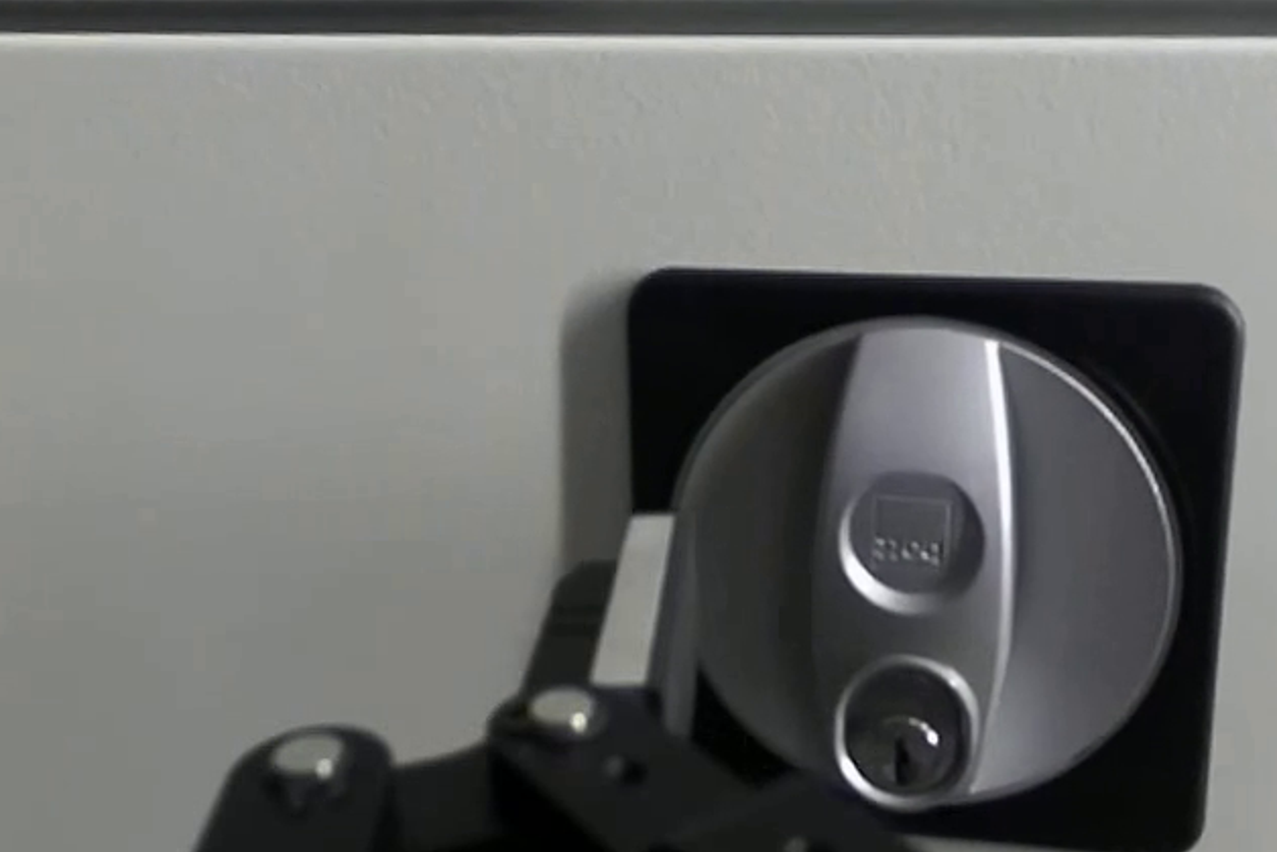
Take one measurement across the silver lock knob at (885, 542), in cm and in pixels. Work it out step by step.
Actual size ~ 7.9 cm
Edge pixels: (695, 448), (1154, 677)
Size in pixels = sqrt((1154 - 695)**2 + (677 - 448)**2) = 513 px
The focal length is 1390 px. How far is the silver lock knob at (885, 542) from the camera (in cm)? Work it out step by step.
Depth = focal length * actual size / size in pixels = 1390 * 7.9 / 513 = 21.4 cm
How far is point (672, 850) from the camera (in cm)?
9.1
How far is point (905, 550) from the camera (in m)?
0.21
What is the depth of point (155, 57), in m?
0.23
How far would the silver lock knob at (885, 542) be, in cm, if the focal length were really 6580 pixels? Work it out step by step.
Depth = focal length * actual size / size in pixels = 6580 * 7.9 / 513 = 101.3 cm
